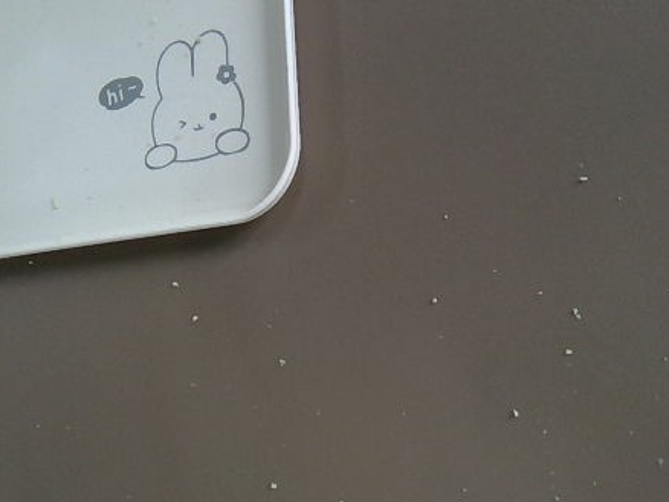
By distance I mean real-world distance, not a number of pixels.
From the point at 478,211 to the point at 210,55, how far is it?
15.4cm

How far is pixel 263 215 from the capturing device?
0.326 metres

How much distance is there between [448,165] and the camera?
295 mm

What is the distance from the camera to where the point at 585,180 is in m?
0.274

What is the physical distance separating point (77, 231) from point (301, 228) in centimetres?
13.0

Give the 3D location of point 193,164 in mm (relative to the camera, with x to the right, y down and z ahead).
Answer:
(-69, -42, 343)

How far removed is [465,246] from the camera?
288 mm

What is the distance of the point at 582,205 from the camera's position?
273 mm

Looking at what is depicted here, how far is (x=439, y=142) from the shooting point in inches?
11.72

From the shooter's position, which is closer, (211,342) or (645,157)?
(645,157)

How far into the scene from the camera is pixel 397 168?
30.3 centimetres

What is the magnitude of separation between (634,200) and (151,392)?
0.752ft

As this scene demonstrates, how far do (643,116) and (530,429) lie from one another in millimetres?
123

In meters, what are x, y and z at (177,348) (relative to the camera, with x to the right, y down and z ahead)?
(-0.076, 0.047, 0.336)

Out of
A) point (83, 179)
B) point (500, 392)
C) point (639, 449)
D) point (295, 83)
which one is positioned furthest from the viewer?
point (83, 179)

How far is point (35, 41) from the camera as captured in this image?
0.394 m

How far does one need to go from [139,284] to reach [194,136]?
78 millimetres

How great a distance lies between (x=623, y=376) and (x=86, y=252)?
261mm

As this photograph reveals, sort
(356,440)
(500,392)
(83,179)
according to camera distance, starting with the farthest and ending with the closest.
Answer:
(83,179) → (356,440) → (500,392)

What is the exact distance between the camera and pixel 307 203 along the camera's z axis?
0.318 m

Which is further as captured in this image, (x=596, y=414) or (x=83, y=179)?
(x=83, y=179)

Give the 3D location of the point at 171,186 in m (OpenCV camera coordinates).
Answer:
(-0.080, -0.032, 0.346)

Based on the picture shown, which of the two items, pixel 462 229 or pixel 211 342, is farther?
pixel 211 342
